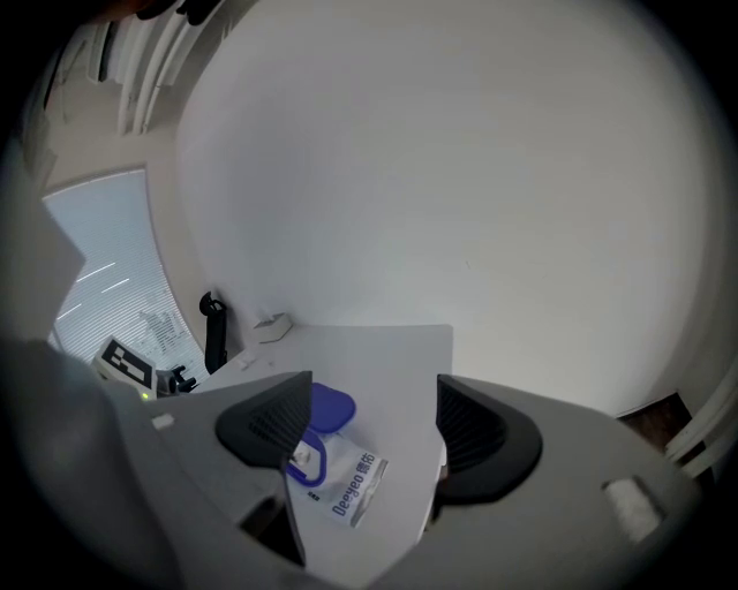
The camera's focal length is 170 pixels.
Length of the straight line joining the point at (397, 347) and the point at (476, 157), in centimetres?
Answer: approximately 47.0 centimetres
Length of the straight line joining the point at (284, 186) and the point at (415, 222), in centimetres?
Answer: approximately 42.6 centimetres
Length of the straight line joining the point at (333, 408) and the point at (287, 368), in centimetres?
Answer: approximately 29.3 centimetres
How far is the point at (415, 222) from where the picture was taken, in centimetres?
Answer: approximately 38.1 centimetres
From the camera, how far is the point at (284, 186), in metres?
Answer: approximately 0.459 metres
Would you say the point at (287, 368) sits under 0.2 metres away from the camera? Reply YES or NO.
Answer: NO
